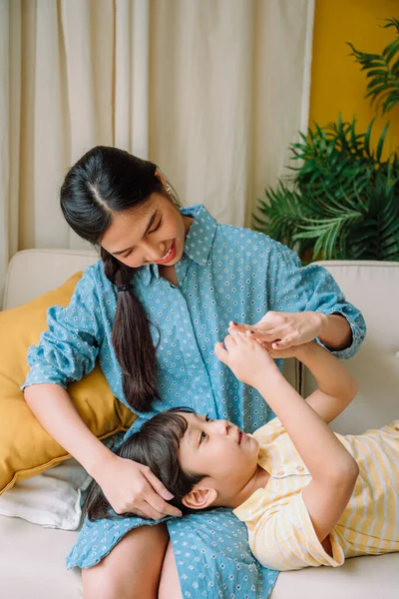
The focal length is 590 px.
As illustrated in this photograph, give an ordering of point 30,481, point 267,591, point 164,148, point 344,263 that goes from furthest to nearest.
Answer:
point 164,148 → point 344,263 → point 30,481 → point 267,591

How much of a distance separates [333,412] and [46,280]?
1.05 m

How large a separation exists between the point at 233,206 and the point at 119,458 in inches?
46.9

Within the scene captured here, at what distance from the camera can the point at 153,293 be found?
150cm

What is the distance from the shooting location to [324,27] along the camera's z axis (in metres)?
2.28

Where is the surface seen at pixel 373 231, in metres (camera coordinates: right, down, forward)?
(0.62, -0.24, 2.13)

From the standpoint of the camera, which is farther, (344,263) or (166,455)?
(344,263)

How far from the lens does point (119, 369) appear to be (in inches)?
59.6

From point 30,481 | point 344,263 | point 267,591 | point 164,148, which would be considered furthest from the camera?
point 164,148

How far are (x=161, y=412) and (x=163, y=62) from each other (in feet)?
4.29

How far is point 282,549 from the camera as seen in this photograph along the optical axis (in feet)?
3.63

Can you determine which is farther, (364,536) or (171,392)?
(171,392)

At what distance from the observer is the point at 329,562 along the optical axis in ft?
3.67

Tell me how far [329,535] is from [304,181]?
1.42m

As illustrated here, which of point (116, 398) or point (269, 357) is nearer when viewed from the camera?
point (269, 357)

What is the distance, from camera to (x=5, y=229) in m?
2.01

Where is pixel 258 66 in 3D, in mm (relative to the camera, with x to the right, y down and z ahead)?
(221, -866, 2211)

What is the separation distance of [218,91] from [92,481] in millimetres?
1420

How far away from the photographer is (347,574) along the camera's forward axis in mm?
1146

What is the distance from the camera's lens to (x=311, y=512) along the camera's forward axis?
1081mm

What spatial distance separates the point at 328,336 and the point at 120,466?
54 centimetres

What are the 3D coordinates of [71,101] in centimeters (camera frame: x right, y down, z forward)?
(-44, -67, 202)

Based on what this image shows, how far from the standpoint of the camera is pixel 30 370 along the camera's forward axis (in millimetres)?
1475
